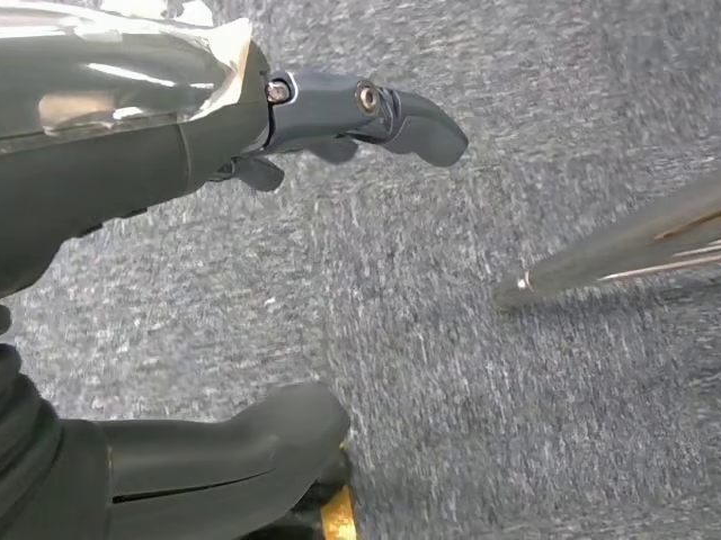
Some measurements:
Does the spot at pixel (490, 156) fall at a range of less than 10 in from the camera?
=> no
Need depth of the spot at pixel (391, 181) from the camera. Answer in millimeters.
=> Approximately 408 mm.
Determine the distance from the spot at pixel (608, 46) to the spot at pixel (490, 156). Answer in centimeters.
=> It comes to 16.5 cm.
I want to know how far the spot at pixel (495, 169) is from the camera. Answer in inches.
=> The camera is 16.7 in from the spot at pixel (495, 169).
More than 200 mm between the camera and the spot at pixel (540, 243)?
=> yes
